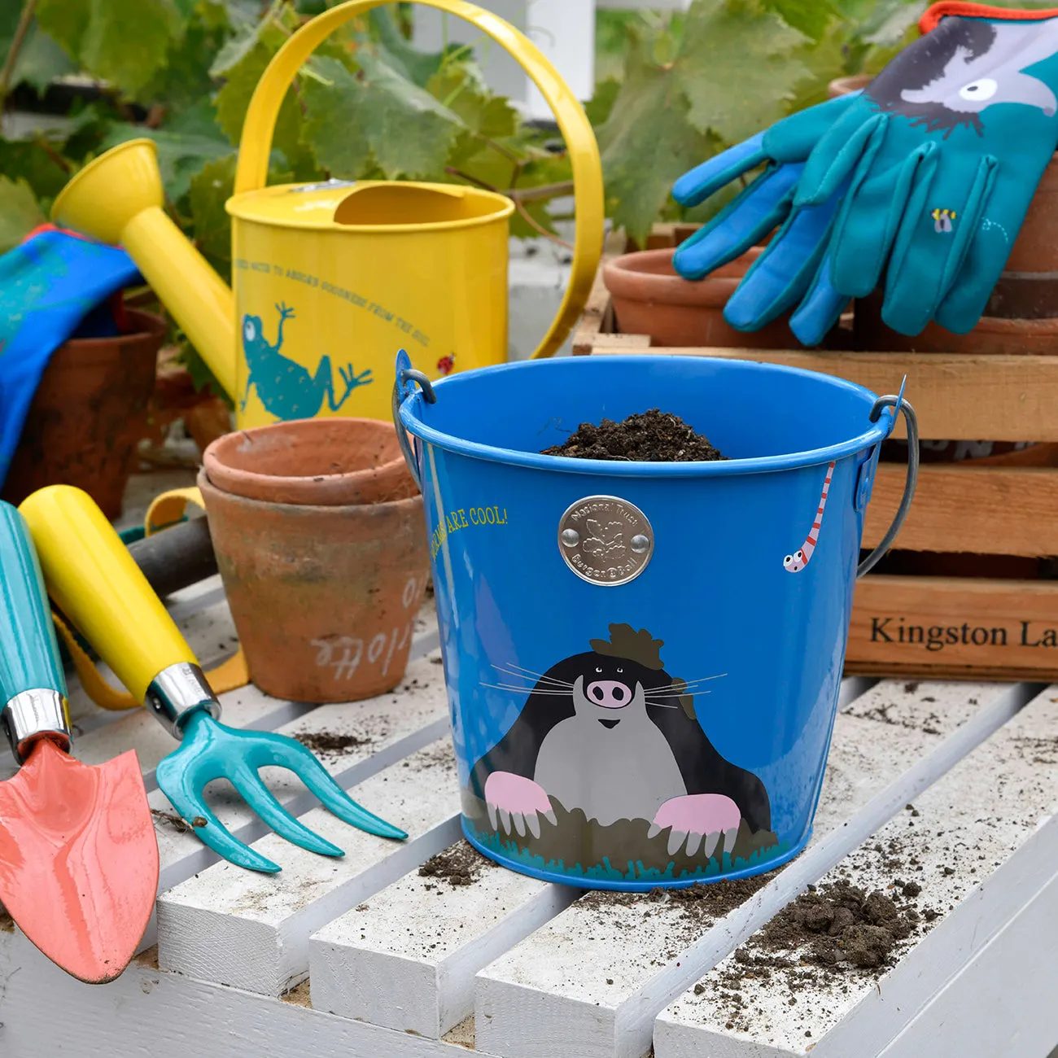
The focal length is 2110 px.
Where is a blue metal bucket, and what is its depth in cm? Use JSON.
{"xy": [644, 609], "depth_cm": 74.3}
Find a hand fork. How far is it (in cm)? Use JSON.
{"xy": [172, 681], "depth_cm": 86.6}
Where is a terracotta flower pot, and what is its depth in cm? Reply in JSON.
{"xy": [317, 554], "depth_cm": 90.8}
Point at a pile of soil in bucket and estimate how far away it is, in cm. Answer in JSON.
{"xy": [638, 441], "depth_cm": 79.4}
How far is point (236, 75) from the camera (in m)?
1.21
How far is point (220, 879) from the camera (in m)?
0.78
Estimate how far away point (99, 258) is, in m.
1.13
